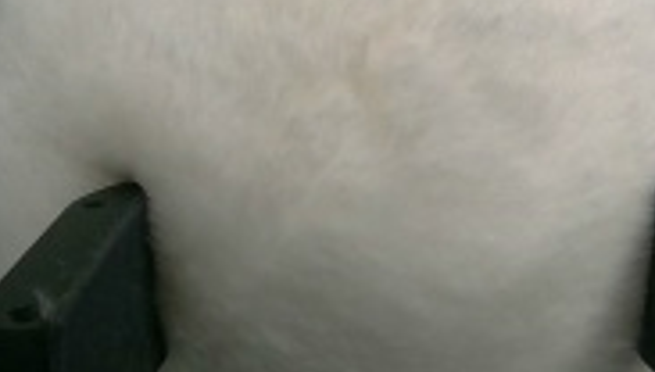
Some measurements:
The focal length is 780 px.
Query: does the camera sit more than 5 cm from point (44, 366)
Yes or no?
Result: Yes
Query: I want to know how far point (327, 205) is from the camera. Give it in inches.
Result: About 3.3 in
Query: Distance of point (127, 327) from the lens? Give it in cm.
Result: About 8.2 cm
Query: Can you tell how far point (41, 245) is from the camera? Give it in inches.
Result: About 3.0 in
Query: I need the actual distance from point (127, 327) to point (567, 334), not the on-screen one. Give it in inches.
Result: About 2.0 in
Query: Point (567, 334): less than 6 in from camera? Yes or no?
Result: Yes
